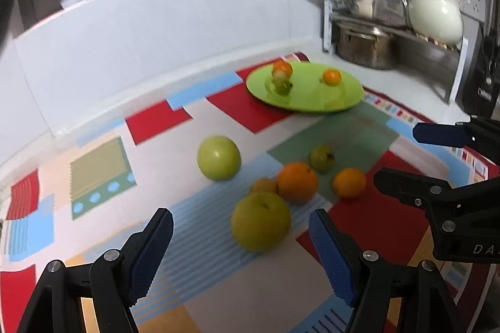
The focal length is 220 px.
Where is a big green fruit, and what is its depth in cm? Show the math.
Pixel: (262, 216)
Opposite edges: (238, 242), (282, 199)
Size in the image = sqrt((282 - 238)^2 + (242 - 199)^2) = 62 px
Real size ≈ 4.8 cm
Depth = focal length * real size / size in the image = 220 * 4.8 / 62 = 17.0 cm
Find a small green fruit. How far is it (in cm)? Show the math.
Pixel: (322, 158)
Opposite edges: (313, 149), (331, 167)
Size in the image = sqrt((331 - 313)^2 + (167 - 149)^2) = 25 px
Real size ≈ 2.8 cm
Depth = focal length * real size / size in the image = 220 * 2.8 / 25 = 24.6 cm
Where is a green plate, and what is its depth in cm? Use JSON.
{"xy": [310, 95], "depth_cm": 37.3}
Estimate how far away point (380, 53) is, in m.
0.44
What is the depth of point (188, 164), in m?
0.27
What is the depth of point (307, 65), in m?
0.45
